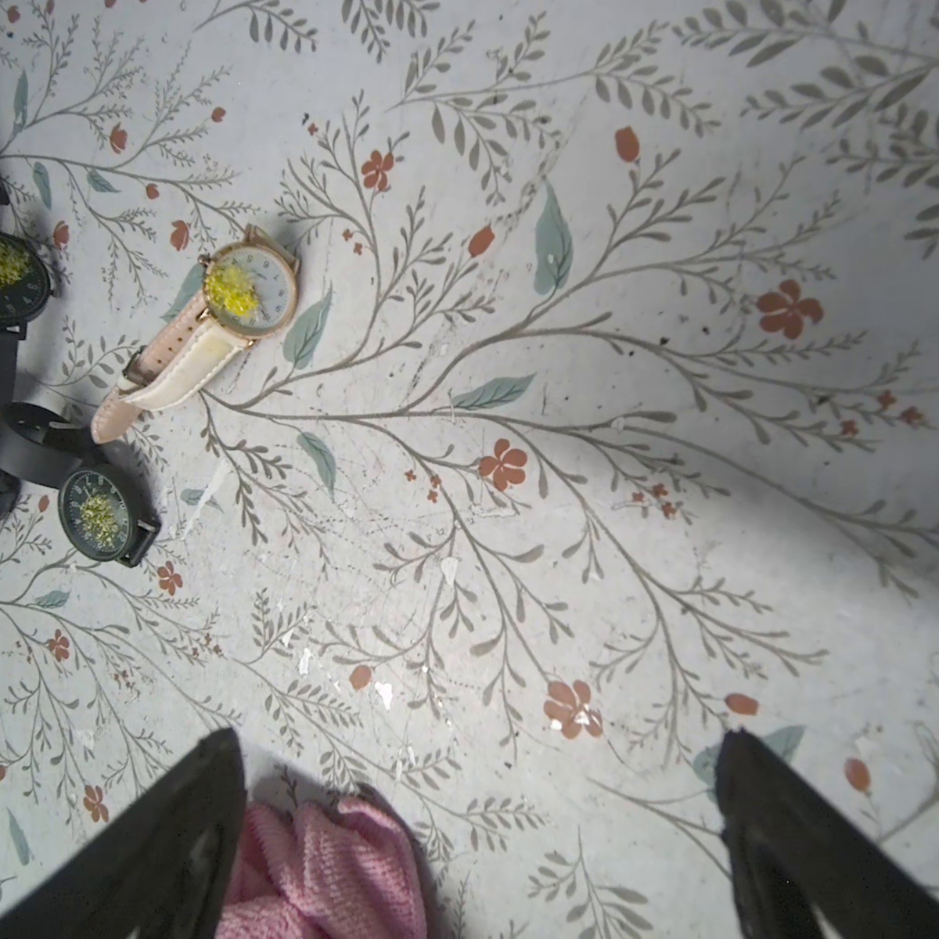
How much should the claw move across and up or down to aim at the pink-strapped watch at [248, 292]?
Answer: 8.7 cm left, then 5.4 cm up.
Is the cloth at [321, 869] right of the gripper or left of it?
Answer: Left.
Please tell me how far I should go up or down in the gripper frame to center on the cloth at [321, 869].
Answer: 11.3 cm down.
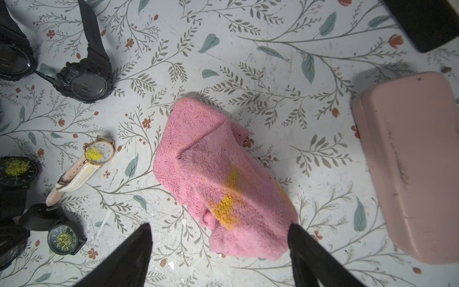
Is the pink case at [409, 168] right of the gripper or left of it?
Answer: Right.
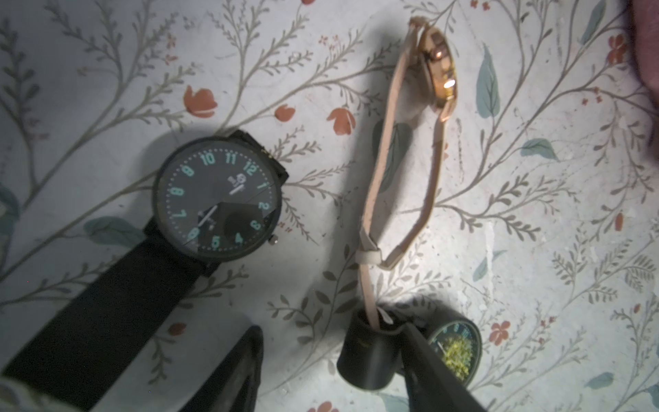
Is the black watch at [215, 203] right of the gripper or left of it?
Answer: Left.
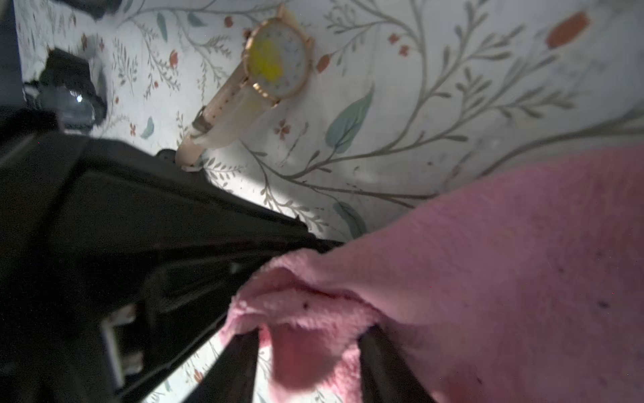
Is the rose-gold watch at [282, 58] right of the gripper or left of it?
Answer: Left.
